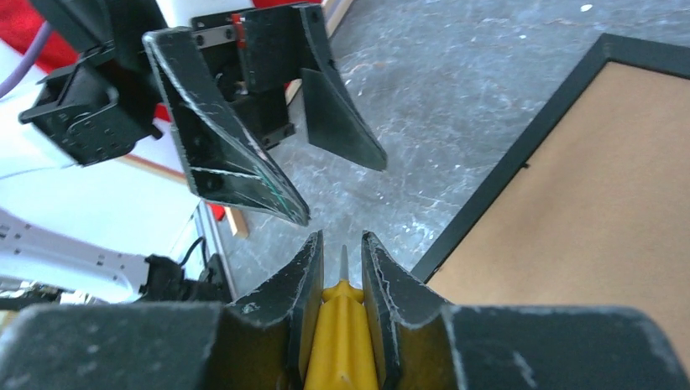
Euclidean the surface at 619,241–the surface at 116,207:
0.882 m
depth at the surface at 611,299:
0.226 m
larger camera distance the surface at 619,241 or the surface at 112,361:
the surface at 619,241
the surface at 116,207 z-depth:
0.793 m
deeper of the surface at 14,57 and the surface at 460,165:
the surface at 14,57
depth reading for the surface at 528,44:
0.354 m
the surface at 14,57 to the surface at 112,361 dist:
0.782 m
